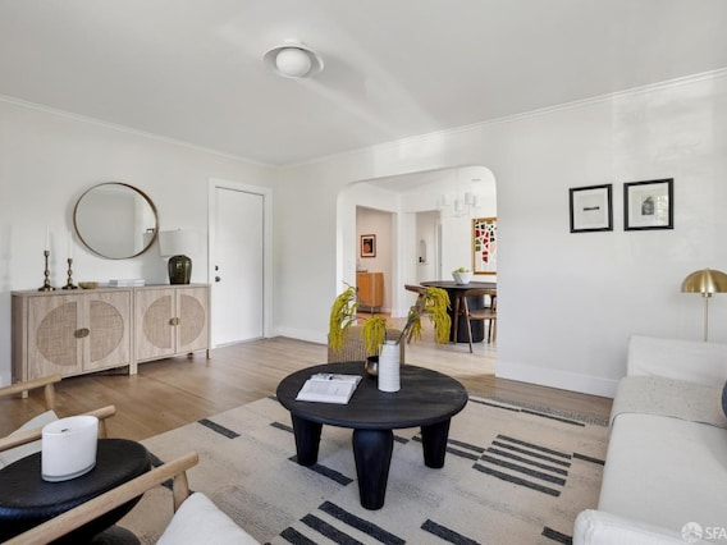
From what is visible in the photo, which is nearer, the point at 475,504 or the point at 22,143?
the point at 475,504

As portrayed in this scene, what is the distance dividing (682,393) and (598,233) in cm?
164

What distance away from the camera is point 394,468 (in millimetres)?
2044

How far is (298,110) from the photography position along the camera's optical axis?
11.4ft

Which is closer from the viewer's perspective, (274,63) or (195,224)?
(274,63)

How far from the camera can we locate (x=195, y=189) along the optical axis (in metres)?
4.64

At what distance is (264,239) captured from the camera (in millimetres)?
5509

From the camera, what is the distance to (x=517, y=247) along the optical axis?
364 cm

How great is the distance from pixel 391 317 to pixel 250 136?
4.63m

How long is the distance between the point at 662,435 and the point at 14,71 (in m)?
4.38

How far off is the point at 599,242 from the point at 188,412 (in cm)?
347

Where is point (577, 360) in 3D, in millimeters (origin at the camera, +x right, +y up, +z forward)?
(1824, -746, 3357)

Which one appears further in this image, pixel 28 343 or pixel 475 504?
pixel 28 343

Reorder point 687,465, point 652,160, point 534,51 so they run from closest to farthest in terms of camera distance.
point 687,465 → point 534,51 → point 652,160

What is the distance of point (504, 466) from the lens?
2.08m

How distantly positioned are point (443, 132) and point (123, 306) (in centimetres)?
357

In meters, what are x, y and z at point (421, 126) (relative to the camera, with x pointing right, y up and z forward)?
(0.58, 1.45, 3.89)

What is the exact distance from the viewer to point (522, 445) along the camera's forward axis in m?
2.32

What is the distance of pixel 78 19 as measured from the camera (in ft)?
7.04

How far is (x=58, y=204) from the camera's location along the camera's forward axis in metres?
3.56

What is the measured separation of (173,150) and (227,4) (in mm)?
2778

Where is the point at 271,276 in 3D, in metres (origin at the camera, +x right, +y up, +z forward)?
(-1.32, -0.06, 5.61)

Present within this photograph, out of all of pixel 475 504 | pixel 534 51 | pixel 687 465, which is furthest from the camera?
pixel 534 51
